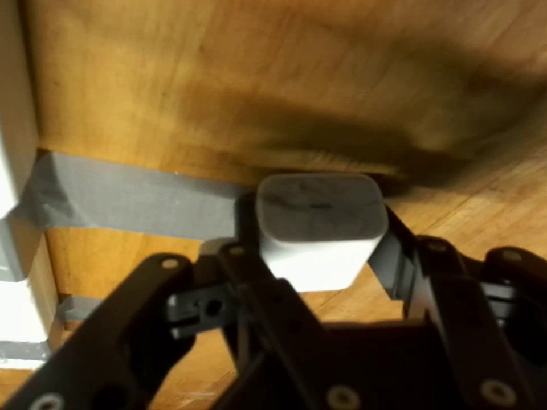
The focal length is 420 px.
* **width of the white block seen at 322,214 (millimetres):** 43
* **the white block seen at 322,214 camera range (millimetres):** 141
